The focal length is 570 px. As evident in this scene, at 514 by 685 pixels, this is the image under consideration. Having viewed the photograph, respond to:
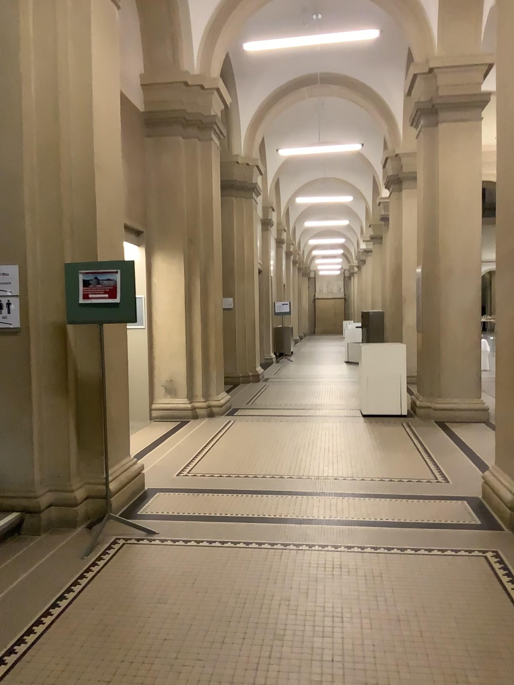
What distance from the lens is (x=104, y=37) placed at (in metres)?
4.21

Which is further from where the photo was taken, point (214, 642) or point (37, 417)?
point (37, 417)

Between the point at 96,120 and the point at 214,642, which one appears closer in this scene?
the point at 214,642

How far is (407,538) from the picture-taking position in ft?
11.8

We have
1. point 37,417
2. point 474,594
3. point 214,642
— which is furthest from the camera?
point 37,417

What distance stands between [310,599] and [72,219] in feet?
9.59

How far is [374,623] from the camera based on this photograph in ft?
8.69

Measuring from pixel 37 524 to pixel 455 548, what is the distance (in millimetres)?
2685

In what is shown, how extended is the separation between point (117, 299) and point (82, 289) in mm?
236

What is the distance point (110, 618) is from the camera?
2730 mm

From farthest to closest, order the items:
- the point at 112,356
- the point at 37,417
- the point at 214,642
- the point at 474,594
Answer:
the point at 112,356 → the point at 37,417 → the point at 474,594 → the point at 214,642

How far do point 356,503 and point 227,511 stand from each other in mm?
963

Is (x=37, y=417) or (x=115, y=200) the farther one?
(x=115, y=200)

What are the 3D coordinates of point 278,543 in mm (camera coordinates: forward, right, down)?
(3562, 127, 1268)

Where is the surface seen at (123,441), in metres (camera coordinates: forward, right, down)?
(4.17, -0.99, 0.74)

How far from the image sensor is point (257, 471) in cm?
496

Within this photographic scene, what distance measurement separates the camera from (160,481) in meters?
4.77

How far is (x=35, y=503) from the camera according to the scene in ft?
12.8

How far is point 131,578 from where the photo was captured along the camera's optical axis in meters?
3.13

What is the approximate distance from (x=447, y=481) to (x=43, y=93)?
4182mm

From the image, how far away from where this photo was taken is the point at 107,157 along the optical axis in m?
4.25

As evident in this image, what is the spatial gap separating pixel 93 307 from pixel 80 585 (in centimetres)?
165

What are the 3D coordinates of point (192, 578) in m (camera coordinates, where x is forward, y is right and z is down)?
(3.12, -0.36, 1.30)
